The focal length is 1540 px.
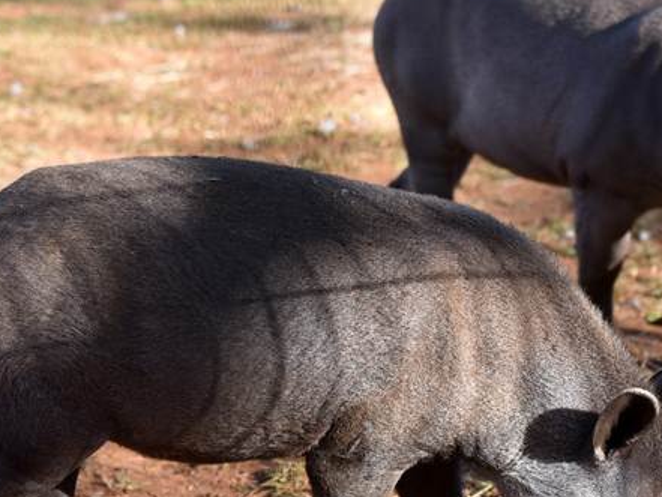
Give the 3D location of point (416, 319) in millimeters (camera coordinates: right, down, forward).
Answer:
(238, 196, 4264)

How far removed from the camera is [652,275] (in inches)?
333

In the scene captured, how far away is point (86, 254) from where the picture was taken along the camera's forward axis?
4150 millimetres

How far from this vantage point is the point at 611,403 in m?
4.10

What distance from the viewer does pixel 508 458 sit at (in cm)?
431

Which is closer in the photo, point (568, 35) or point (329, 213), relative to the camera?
point (329, 213)

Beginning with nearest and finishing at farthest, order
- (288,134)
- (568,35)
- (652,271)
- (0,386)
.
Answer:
(0,386) < (568,35) < (652,271) < (288,134)

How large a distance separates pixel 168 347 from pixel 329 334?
446 millimetres

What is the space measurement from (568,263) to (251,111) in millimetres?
3826

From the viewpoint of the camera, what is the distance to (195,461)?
4.45 meters

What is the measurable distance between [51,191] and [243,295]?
62 centimetres

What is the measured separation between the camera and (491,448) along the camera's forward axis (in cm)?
430

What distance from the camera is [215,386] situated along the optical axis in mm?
4201

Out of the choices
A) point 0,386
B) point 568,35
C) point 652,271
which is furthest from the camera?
point 652,271

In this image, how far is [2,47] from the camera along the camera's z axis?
13.6m

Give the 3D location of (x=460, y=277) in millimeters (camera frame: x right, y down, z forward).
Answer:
(368, 81, 4369)

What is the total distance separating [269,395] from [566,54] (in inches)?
131

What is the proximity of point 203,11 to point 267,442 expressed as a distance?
10345 mm

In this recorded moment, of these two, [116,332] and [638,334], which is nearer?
[116,332]

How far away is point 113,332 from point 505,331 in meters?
1.09

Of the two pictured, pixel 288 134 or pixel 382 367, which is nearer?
pixel 382 367

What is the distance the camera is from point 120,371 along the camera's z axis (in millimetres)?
4105

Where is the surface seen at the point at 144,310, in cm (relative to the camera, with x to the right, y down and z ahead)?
(-50, 17, 414)
